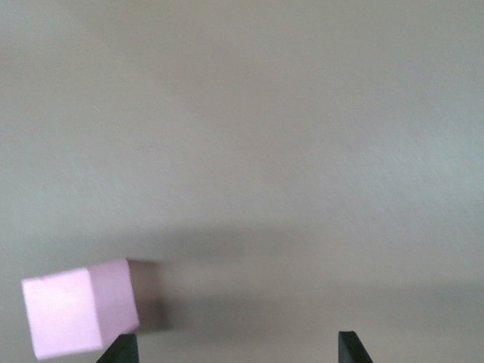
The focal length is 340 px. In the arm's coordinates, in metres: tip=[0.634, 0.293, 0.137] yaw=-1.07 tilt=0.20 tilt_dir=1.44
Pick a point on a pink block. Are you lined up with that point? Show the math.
Pink block: pixel (80, 308)
Spot straight below the gripper: (273, 280)
Gap right in the picture ≈ -0.145 m
Gap up in the picture ≈ -0.013 m
Picture right, in the arm's axes = (cos(yaw), sin(yaw)) = (cos(-1.07), sin(-1.07)) = (0.480, -0.877)
Picture up, in the arm's axes = (-sin(yaw), cos(yaw)) = (0.877, 0.480)
Move = gap right * picture right + gap up * picture up = -0.145 * (0.480, -0.877) + (-0.013) * (0.877, 0.480) = (-0.081, 0.121) m
New position = tip + move = (0.634, 0.293) + (-0.081, 0.121) = (0.553, 0.414) m
Distance to move = sqrt((-0.081)^2 + 0.121^2) = 0.146 m
Lined up (within 0.02 m)? 0.146 >= 0.02, so no
